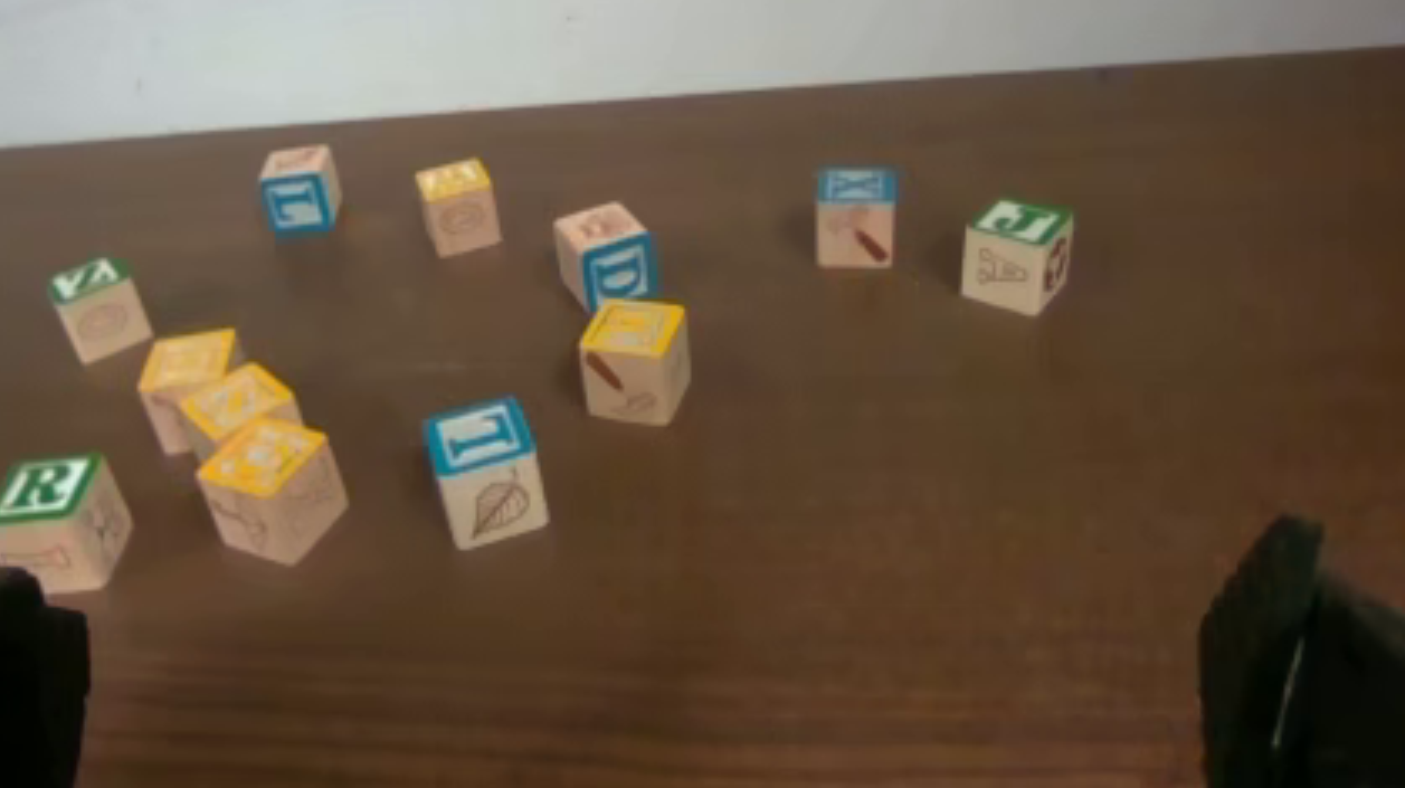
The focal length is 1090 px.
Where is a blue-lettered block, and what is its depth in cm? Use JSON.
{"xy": [303, 192], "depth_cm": 53.1}
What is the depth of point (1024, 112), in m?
0.566
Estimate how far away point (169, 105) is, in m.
0.669
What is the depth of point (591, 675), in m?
0.294
